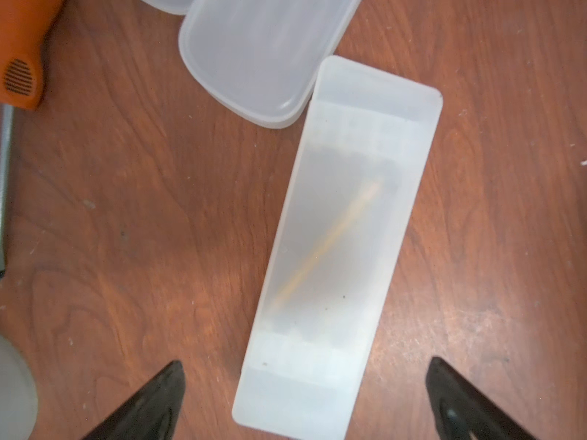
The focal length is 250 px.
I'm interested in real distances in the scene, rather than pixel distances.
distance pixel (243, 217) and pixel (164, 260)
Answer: 6 centimeters
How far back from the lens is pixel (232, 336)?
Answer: 16 centimeters
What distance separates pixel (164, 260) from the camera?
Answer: 16 centimeters
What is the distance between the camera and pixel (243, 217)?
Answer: 16 centimeters
